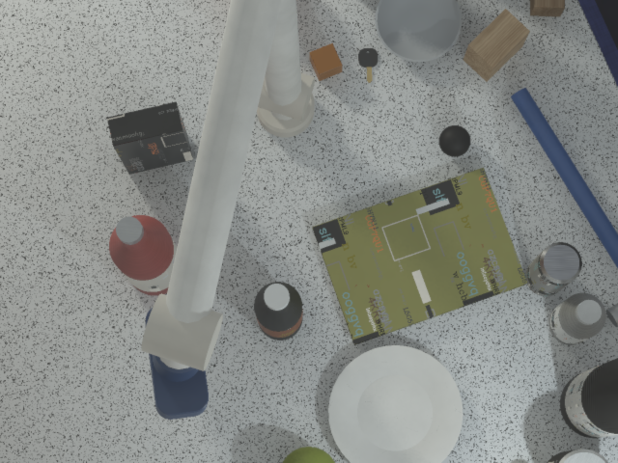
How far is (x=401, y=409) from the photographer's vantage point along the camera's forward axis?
6.444 ft

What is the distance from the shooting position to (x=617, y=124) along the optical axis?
6.672 ft

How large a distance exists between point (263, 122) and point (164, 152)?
14.4cm

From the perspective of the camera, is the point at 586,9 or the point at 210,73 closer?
the point at 210,73

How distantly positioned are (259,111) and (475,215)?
321 mm

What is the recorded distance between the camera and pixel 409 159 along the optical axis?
202.5cm

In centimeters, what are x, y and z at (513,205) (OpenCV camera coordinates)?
(27.5, -3.5, 201.5)

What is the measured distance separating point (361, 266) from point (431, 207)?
0.403 feet

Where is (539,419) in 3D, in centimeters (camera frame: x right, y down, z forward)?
(30.3, 24.7, 196.6)

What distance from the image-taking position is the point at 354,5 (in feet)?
6.766

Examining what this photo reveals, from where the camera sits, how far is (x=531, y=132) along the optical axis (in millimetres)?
2032

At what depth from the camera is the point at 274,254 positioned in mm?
2003

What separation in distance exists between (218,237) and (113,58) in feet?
2.231

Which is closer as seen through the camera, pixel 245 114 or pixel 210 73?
pixel 245 114

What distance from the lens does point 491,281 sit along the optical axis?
198.1cm

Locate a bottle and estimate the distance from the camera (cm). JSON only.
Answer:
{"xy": [577, 318], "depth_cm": 186.3}

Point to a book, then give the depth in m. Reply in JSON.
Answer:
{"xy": [419, 256], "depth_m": 1.987}

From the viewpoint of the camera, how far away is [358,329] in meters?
1.970
